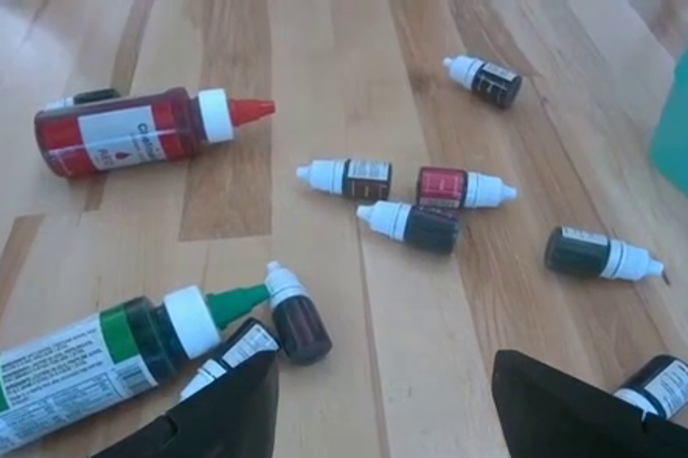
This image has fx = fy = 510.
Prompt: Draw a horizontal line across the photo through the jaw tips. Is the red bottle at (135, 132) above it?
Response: yep

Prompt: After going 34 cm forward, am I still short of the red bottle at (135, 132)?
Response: nope

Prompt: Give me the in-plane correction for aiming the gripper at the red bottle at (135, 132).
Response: left: 11.5 cm; up: 3.7 cm

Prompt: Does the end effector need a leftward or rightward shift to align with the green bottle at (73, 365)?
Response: left

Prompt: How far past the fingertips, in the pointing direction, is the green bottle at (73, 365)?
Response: roughly 6.0 cm

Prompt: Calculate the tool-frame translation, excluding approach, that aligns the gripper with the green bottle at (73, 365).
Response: left: 10.4 cm; down: 3.4 cm

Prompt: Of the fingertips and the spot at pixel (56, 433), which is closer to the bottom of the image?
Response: the spot at pixel (56, 433)

